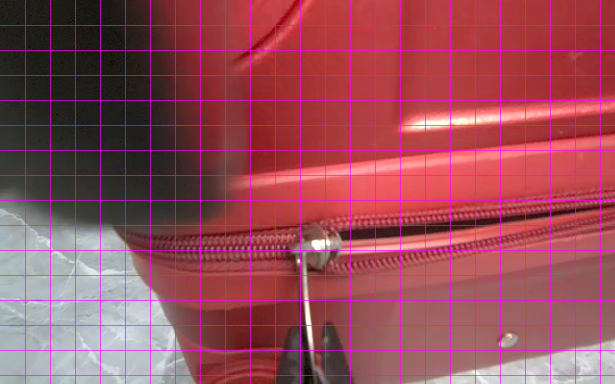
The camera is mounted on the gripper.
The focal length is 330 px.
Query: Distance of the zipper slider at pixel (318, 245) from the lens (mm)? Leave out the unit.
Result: 94
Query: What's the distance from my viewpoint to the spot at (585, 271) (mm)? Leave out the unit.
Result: 146
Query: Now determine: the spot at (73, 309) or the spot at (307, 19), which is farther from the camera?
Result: spot at (73, 309)
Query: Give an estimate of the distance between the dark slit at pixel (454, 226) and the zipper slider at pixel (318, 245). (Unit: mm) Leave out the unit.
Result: 45
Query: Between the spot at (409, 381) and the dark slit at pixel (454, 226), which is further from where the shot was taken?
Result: spot at (409, 381)
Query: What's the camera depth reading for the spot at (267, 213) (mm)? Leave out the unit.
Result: 95
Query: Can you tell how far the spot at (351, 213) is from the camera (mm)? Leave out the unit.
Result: 97
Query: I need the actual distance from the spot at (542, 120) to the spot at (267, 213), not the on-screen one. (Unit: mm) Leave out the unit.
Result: 82
